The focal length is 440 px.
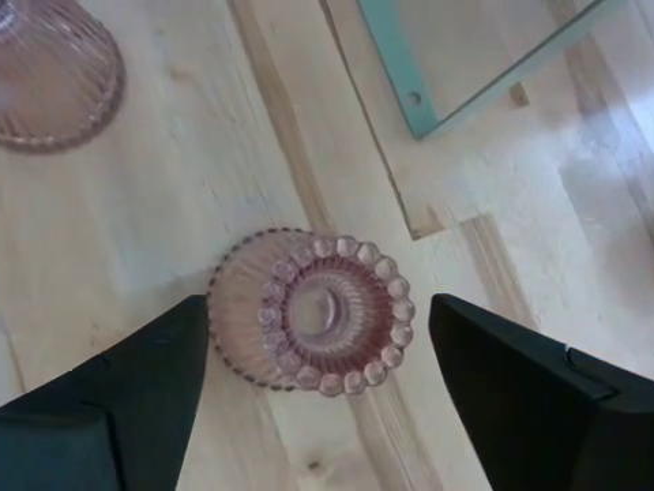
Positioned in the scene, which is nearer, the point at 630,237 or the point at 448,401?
the point at 448,401

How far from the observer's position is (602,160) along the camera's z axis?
240mm

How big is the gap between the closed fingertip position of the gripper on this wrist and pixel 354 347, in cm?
2.3

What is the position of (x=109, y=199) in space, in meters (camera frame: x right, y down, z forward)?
(-0.092, -0.019, 0.181)

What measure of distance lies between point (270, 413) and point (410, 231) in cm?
10.3

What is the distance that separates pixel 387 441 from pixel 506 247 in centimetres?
10.6

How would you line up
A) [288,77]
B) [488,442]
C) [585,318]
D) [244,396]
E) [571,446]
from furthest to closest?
[585,318], [288,77], [244,396], [488,442], [571,446]

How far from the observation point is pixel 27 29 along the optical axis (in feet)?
0.449

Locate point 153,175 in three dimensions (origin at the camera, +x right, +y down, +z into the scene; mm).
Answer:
(-75, -30, 186)

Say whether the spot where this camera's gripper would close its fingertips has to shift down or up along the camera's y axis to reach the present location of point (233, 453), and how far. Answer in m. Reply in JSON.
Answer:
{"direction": "down", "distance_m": 0.069}

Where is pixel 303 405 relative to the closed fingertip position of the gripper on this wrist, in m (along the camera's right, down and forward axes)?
(-0.012, 0.051, 0.081)

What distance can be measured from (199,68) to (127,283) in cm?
10.1

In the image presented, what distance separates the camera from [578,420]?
64mm

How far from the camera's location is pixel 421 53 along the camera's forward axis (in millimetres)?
223

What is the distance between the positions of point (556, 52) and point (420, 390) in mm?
143

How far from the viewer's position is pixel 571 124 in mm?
238

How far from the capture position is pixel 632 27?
0.255 m

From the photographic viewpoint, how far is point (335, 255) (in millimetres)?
124

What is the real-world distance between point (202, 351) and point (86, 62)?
5.72 inches

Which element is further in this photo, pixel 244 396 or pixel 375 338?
pixel 244 396

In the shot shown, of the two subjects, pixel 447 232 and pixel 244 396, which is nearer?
pixel 244 396

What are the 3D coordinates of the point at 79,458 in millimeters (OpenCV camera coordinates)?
(-29, 25, 49)

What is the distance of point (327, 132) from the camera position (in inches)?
8.14

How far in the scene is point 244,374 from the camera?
0.604 feet

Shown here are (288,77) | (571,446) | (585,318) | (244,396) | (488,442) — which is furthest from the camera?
(585,318)

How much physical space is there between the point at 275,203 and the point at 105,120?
0.270 feet

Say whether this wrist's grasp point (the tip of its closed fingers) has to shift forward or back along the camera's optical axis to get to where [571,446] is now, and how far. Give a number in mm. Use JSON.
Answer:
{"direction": "back", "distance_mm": 44}
